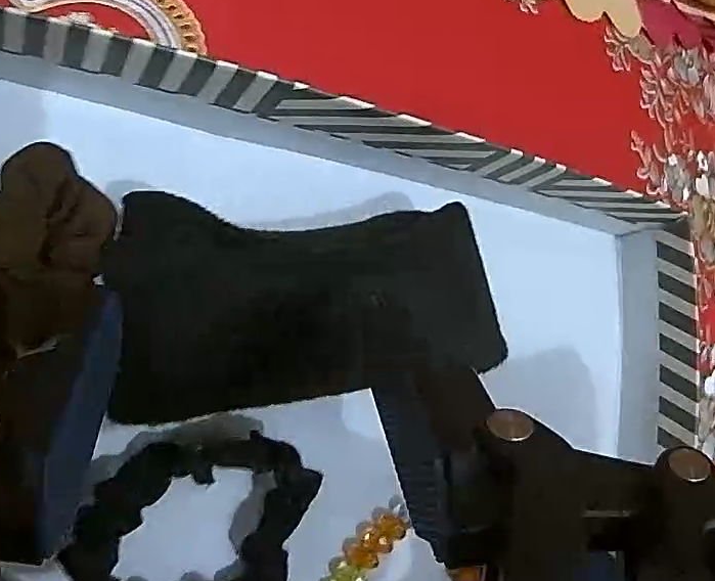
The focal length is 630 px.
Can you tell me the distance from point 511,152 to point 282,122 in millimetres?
70

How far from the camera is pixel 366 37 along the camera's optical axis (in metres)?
0.211

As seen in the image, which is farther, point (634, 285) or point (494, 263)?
point (634, 285)

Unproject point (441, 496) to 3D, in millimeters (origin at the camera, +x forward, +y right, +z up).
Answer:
(85, 12, -29)

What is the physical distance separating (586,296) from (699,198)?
0.430 ft

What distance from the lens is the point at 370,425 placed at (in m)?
0.189

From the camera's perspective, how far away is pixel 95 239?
0.130 meters

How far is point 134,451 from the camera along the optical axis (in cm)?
15.2

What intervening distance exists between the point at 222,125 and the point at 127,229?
0.047 metres

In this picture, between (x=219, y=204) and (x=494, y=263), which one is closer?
(x=219, y=204)

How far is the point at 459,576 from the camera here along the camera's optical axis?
201 millimetres

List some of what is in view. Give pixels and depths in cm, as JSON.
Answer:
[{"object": "black headband", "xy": [298, 296], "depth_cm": 14.8}, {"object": "striped box", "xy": [144, 65], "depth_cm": 13.6}]

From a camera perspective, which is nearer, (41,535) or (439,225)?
(41,535)

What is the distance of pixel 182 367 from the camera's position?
137 mm

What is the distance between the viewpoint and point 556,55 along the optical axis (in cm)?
26.6

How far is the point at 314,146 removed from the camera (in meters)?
0.180

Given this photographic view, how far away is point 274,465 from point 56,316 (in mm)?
67

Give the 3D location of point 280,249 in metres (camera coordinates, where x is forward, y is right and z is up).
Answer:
(0.149, -0.018, 0.010)
